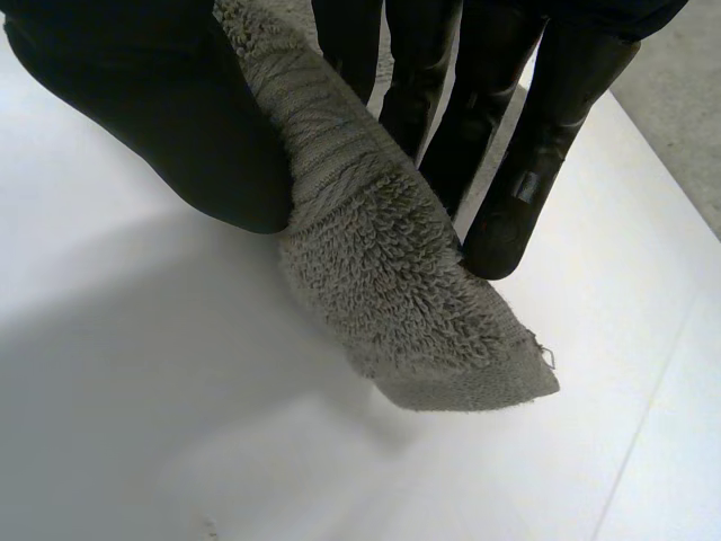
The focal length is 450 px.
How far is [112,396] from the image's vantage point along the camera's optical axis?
0.133m

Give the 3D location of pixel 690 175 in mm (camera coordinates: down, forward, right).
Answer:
(-116, 554, 421)

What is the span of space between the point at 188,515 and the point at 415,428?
0.091 m

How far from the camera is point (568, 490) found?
21.5 centimetres

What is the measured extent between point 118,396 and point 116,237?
0.177 ft

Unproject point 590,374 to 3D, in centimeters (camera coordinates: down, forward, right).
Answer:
(6.5, 26.4, 14.1)

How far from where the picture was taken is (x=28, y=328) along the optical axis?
13.0cm

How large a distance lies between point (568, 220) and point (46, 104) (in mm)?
326

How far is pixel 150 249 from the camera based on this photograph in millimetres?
157

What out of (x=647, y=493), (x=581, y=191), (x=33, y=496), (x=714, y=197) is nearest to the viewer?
(x=33, y=496)

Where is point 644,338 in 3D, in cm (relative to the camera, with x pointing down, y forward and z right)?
(5.2, 32.1, 21.0)

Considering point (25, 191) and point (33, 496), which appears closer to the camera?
point (33, 496)

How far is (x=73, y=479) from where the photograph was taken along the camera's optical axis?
4.79 inches

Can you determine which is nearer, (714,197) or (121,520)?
(121,520)

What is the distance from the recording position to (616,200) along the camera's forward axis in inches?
16.11

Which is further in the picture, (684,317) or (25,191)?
(684,317)

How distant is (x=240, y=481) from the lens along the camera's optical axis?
0.466 ft

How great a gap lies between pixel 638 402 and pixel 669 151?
425 millimetres

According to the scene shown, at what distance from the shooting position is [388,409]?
0.592 ft

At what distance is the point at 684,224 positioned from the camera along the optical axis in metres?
0.502

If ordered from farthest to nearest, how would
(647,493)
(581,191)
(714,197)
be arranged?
(714,197) → (581,191) → (647,493)

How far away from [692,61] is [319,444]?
0.619 m

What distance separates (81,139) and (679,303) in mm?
452
